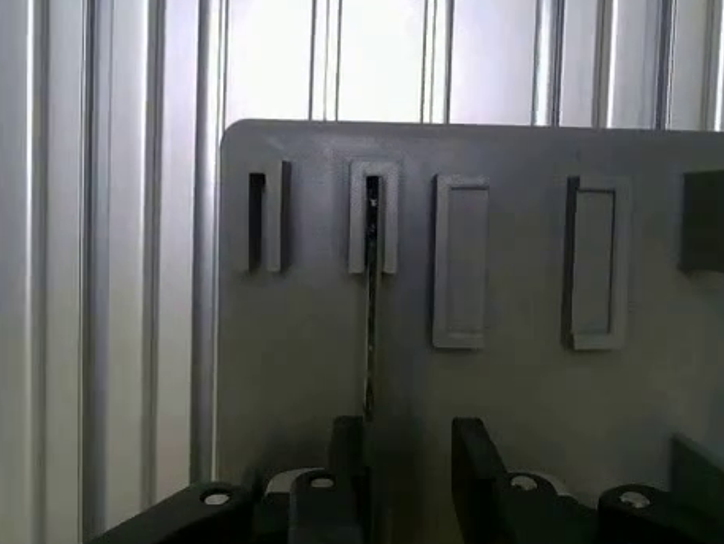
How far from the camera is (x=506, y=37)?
0.22 m

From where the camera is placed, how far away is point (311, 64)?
0.22m

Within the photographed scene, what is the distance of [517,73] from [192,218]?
0.13 meters

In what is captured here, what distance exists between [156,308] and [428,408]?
0.338 feet

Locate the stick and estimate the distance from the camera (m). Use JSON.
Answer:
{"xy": [369, 317], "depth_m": 0.213}

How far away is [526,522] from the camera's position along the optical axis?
3.71 inches

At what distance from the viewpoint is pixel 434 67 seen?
0.723 ft

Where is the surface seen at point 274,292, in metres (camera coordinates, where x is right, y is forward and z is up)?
(-0.030, 0.215, -0.007)

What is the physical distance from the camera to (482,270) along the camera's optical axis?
20.9 centimetres

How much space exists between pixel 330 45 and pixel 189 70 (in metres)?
0.05

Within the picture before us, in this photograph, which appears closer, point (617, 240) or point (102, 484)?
point (617, 240)

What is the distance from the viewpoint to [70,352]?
0.22 metres

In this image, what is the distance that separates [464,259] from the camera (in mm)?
209

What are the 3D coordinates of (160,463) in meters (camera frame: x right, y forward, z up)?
(-0.073, 0.229, -0.069)

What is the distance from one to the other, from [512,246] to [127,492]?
16.4cm

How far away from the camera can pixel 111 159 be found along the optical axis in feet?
0.72
